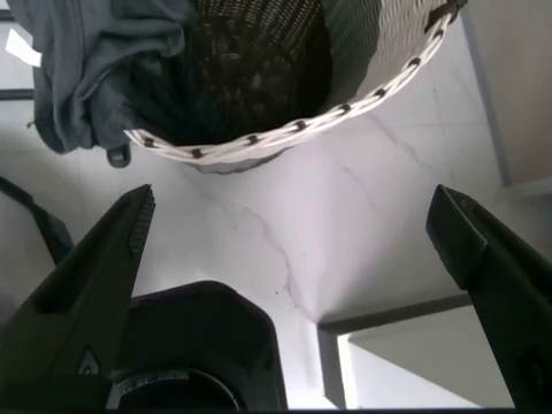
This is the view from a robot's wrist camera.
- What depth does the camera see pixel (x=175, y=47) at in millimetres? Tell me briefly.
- 286 mm, roughly.
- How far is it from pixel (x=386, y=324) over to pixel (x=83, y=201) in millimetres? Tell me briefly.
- ~604 mm
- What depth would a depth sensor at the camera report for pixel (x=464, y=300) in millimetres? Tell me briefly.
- It's roughly 827 mm from the lens.
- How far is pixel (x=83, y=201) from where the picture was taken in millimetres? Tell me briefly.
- The camera is 638 mm from pixel (x=83, y=201).
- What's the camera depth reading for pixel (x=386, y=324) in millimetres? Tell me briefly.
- 718 mm.
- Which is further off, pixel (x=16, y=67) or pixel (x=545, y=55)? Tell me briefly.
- pixel (x=545, y=55)
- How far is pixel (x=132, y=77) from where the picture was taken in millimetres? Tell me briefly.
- I'd estimate 288 mm.
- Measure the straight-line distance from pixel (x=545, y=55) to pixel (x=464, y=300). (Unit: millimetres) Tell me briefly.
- Looks like 561 mm.
